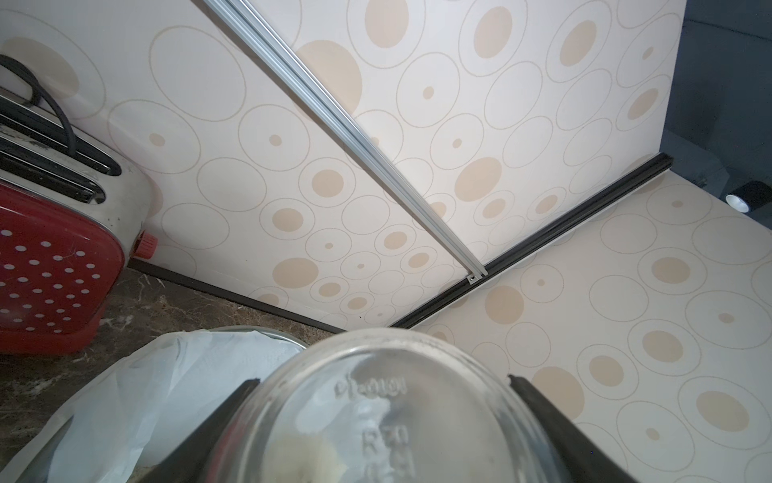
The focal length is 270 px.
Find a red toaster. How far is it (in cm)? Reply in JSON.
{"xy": [73, 198], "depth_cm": 27.6}
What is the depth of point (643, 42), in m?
0.459
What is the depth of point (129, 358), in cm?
17.3
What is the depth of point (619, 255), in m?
0.658
